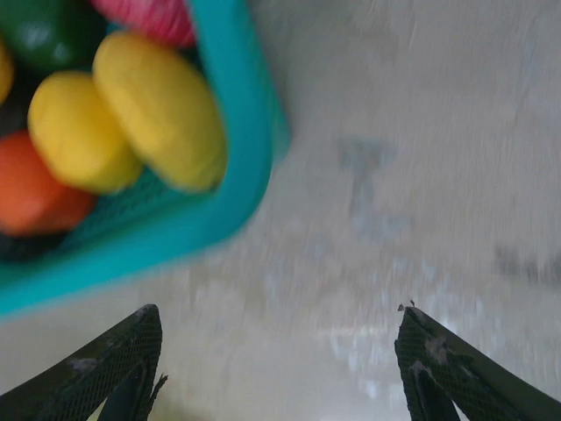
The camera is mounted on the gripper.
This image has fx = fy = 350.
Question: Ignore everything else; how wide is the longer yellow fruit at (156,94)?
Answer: 4.9 cm

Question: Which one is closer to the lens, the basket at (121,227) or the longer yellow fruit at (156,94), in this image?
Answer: the longer yellow fruit

